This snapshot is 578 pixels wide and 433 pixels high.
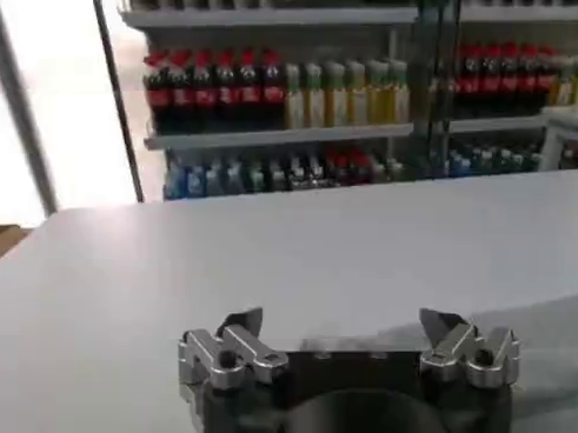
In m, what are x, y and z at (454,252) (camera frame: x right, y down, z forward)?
(0.177, 0.038, 0.400)

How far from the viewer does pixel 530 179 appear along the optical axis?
58.5 cm

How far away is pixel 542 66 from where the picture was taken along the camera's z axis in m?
1.31

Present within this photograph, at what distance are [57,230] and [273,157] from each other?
43.47 inches

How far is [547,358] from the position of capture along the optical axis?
0.26m

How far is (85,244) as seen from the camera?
0.47m

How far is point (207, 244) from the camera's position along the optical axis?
44.9 cm

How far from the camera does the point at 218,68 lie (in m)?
1.25

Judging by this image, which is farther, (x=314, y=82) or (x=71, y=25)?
(x=71, y=25)

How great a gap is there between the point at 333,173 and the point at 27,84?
56.08 inches

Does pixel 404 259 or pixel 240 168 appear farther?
pixel 240 168

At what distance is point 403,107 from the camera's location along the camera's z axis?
1314mm

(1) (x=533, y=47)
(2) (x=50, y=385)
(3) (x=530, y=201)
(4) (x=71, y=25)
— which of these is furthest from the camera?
(4) (x=71, y=25)

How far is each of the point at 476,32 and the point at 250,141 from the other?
105.7 centimetres

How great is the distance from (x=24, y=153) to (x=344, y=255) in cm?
197.2

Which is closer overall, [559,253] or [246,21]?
[559,253]

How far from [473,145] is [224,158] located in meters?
1.00

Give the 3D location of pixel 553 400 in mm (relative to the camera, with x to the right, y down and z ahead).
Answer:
(166, 116, 228)

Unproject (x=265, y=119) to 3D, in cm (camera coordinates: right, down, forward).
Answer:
(-7.6, -32.5, 131.6)

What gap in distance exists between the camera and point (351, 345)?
0.28 m

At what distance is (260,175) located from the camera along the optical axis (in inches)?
54.09

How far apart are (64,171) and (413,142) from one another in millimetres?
1625

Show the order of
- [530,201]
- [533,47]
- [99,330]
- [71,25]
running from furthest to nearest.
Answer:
[71,25] → [533,47] → [530,201] → [99,330]
